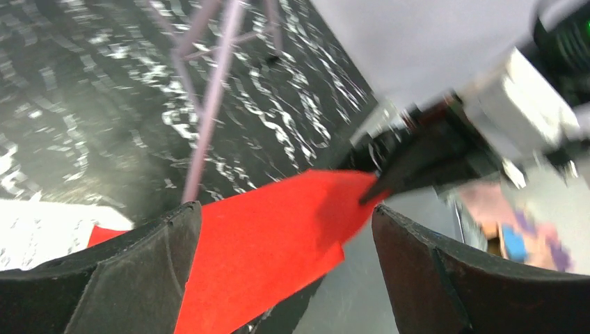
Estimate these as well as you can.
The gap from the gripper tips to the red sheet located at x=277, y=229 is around 127 mm.
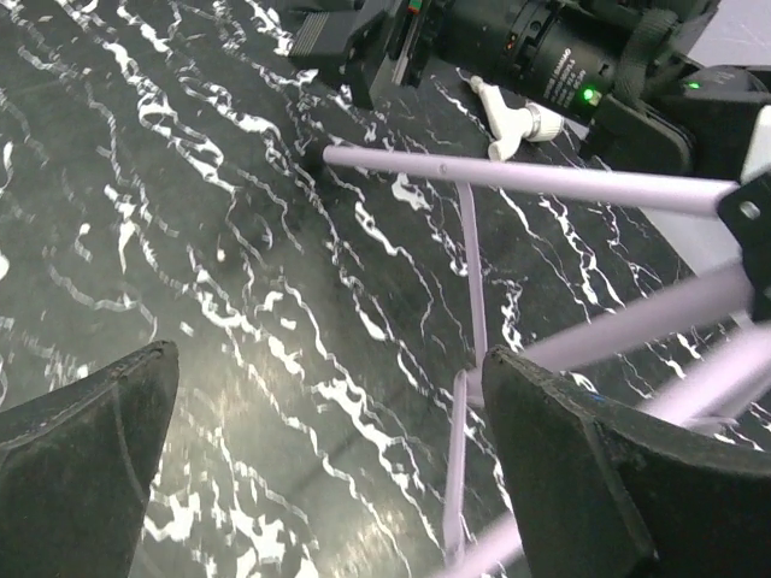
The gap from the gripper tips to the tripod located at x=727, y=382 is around 130 mm.
